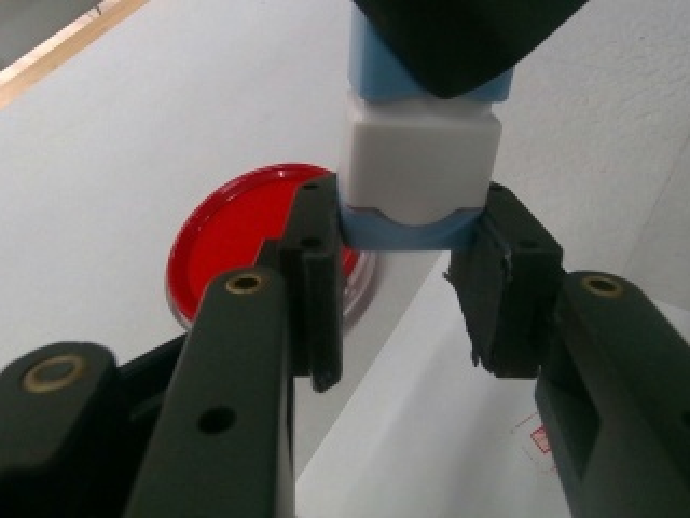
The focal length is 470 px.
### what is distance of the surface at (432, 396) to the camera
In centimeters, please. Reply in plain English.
14 centimeters from the camera.

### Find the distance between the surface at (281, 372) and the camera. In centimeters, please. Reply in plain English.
The camera is 6 centimeters from the surface at (281, 372).

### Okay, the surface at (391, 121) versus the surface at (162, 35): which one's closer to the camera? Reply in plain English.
The surface at (391, 121), by the look of it.

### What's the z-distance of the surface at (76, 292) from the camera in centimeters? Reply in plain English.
Its depth is about 21 centimeters.

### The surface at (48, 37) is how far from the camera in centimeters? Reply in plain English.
Estimated at 142 centimeters.

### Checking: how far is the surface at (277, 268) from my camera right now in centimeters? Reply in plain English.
Depth: 8 centimeters.

